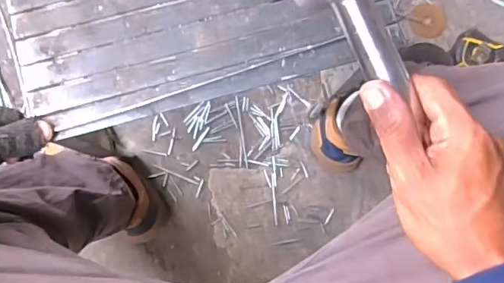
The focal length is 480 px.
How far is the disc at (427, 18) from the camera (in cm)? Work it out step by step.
Endpoints: (408, 21), (446, 21)
Real span: about 6.7 cm
Apparent span = 446 - 408 = 38 px
Depth = focal length * real span / apparent span = 480 * 6.7 / 38 = 84.6 cm
